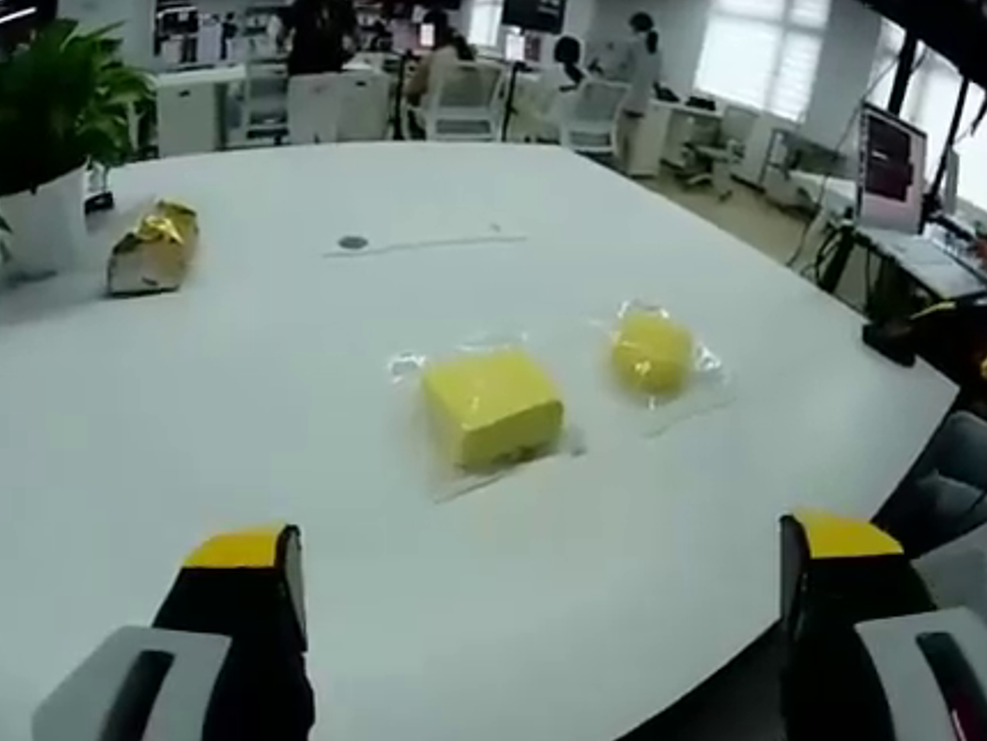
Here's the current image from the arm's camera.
Suppose the yellow silicone block at column 495, row 403 is to be moved into the gold packet at column 152, row 254's column of the photo. Is the needed shift toward the right? -> no
Suppose a coordinate system puts the yellow silicone block at column 495, row 403 at a higher x than the gold packet at column 152, row 254. Toward which image side, left or right, does x increase? -> right
